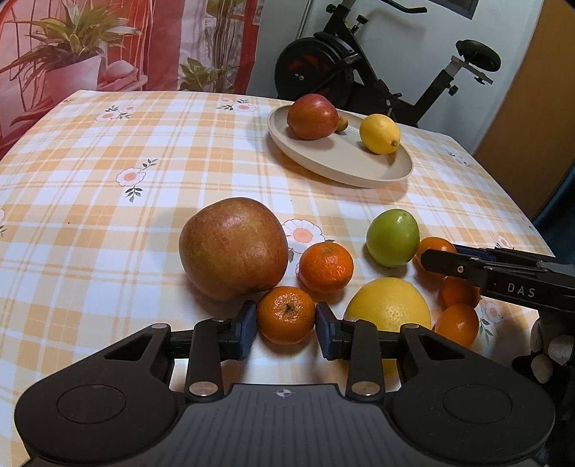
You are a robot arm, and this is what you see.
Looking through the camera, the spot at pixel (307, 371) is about 157 mm away.
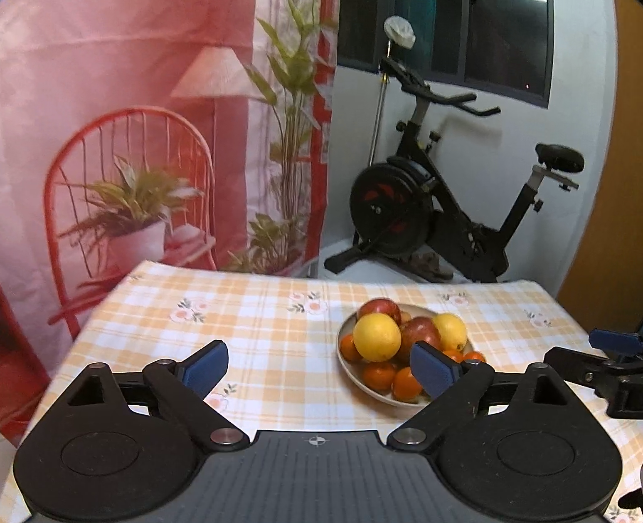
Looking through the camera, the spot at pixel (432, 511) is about 37 mm away.
